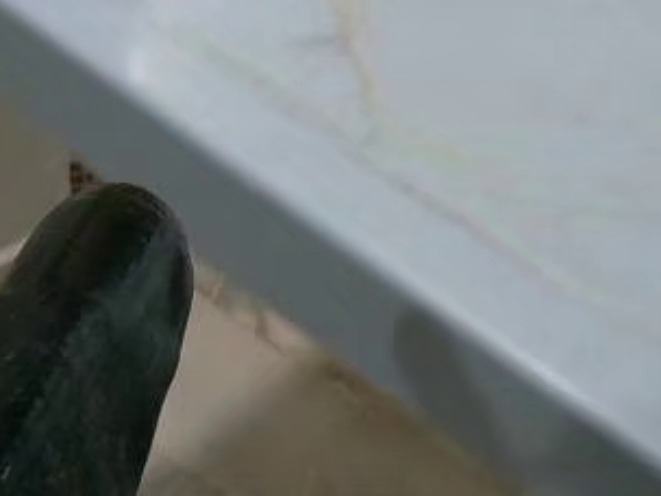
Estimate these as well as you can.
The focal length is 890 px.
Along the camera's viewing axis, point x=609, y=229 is 0.238 metres out.
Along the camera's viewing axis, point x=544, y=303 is 0.215 metres out.
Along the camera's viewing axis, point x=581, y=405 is 0.195 metres out.
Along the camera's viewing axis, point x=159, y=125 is 0.244 metres out.
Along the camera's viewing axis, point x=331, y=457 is 0.993 metres out.
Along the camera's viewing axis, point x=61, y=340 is 0.071 metres out.
